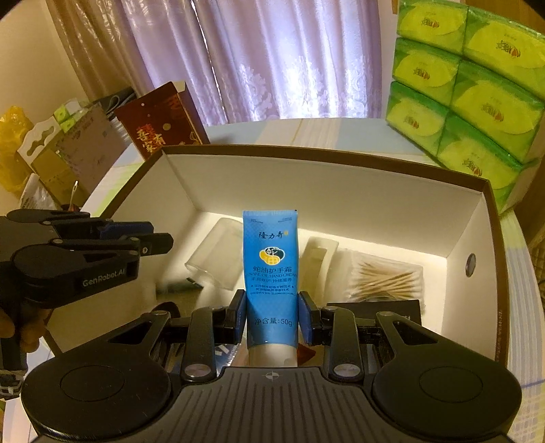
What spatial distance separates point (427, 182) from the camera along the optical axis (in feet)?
0.570

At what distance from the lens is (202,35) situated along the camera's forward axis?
93.0 centimetres

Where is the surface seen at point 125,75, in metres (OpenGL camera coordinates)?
(-0.894, 0.980, -1.135)

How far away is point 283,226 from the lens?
0.150 meters

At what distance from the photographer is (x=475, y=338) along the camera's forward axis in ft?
0.401

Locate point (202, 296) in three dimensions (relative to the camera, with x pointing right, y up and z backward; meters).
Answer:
(-0.077, -0.068, -0.273)

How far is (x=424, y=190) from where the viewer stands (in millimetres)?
181

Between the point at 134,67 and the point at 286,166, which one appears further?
the point at 134,67

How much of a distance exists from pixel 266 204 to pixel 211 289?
11.4cm

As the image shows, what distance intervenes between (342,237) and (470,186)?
0.153 metres

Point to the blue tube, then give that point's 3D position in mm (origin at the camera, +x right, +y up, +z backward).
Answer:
[270,265], at (0, -16, -139)

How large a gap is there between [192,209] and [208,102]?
3.871ft

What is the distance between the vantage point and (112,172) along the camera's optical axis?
50.0 centimetres

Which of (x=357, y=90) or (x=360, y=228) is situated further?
(x=357, y=90)

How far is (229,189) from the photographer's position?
11.31 inches

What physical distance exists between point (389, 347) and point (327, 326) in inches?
1.28

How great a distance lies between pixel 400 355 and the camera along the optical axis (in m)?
0.058

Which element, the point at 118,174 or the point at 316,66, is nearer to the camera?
the point at 118,174
